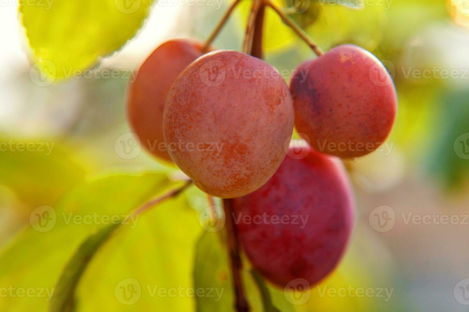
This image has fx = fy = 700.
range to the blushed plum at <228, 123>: 16.7 centimeters
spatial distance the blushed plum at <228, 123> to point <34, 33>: 8.8 centimeters
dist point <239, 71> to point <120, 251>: 10.3 centimeters
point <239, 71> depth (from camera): 17.0 centimeters
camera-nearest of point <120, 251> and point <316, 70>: Point <316, 70>
